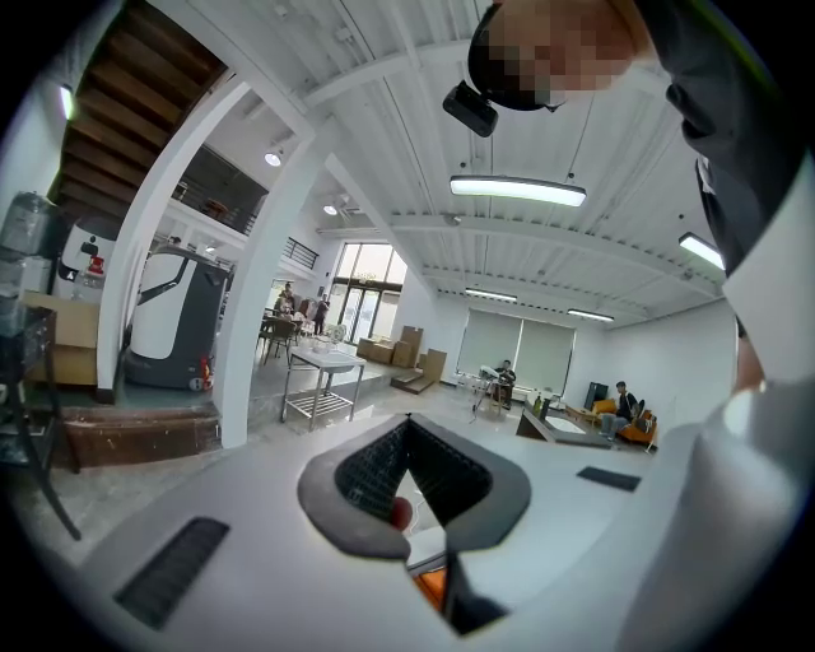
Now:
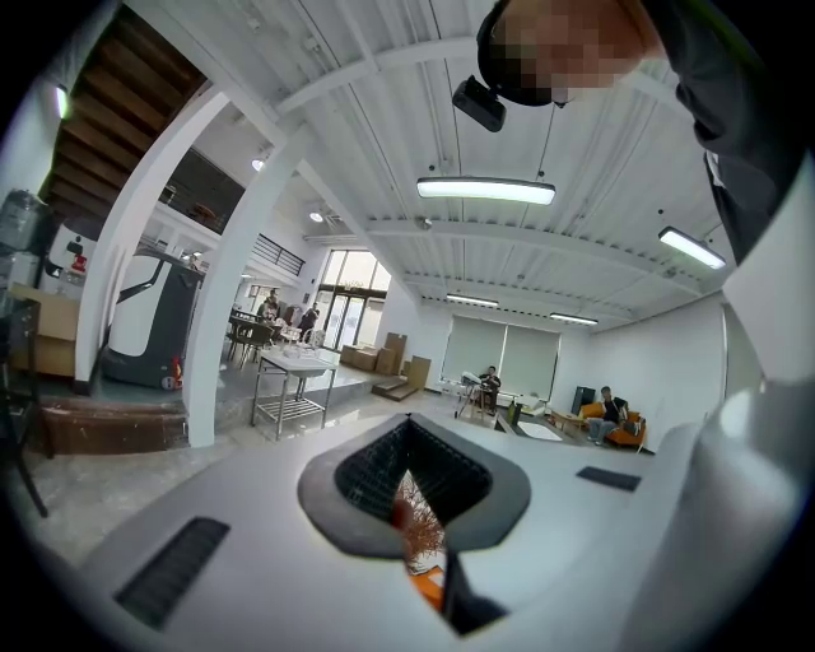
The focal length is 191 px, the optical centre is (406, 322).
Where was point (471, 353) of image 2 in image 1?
[487, 347]
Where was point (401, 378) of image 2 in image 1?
[417, 371]
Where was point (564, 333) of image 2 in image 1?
[579, 328]
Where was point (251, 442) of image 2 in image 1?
[282, 439]
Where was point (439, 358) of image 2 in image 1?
[455, 351]
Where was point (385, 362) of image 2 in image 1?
[401, 355]
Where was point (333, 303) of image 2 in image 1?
[347, 296]
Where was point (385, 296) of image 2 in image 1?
[400, 289]
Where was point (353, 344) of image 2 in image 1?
[369, 337]
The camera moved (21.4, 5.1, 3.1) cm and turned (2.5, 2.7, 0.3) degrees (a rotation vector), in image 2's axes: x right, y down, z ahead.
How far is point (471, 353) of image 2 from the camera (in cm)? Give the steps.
Same point in image 1: (487, 347)
Lens distortion: small
With the camera's turn undone = (487, 347) rotated by (-2.5, -2.7, -0.3) degrees = (477, 355)
Shift in x = 477 - 471 = 6 px, too small to triangulate
Depth ~ 490.7 cm
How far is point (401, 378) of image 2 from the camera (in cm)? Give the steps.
Same point in image 1: (417, 371)
Lens distortion: small
With the camera's turn undone = (417, 371) rotated by (-2.5, -2.7, -0.3) degrees = (408, 380)
Shift in x = 408 - 401 = 7 px, too small to triangulate
Depth ~ 531.8 cm
